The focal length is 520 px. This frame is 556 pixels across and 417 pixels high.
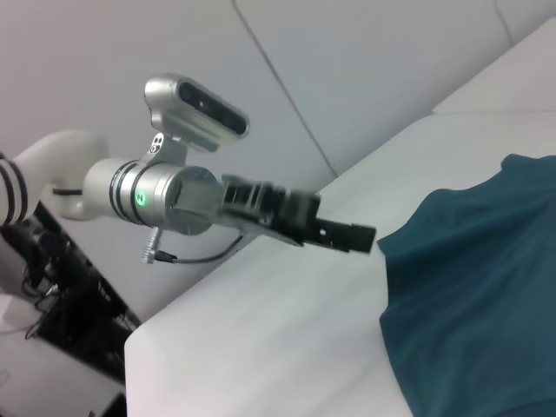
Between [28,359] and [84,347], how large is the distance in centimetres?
17.8

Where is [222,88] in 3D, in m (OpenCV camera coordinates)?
(-0.098, -0.199, 0.856)

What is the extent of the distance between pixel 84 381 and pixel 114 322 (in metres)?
0.239

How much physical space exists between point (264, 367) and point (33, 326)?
1454mm

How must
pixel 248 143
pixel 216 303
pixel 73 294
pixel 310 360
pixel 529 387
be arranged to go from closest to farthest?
1. pixel 529 387
2. pixel 310 360
3. pixel 216 303
4. pixel 248 143
5. pixel 73 294

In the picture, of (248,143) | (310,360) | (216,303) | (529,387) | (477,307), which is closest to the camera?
(529,387)

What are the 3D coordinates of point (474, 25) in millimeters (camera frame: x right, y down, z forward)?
(337, -325, 933)

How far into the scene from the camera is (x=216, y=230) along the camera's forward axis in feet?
2.971

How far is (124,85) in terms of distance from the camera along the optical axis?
2.669ft

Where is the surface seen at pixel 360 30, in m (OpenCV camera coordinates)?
(0.129, -0.301, 0.886)

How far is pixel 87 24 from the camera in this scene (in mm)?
782

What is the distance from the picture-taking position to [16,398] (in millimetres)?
1757

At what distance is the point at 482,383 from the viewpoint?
0.349m

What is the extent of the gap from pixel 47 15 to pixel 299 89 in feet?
1.293

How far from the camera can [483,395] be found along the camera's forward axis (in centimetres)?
34.2

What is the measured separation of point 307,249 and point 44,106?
447 millimetres

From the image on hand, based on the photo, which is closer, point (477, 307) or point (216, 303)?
point (477, 307)

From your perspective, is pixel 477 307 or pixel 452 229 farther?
pixel 452 229

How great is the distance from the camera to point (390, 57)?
0.912 m

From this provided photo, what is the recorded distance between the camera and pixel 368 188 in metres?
0.764

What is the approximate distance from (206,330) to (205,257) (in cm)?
23.9

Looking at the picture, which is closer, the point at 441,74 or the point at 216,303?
the point at 216,303

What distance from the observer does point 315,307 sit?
0.569 m
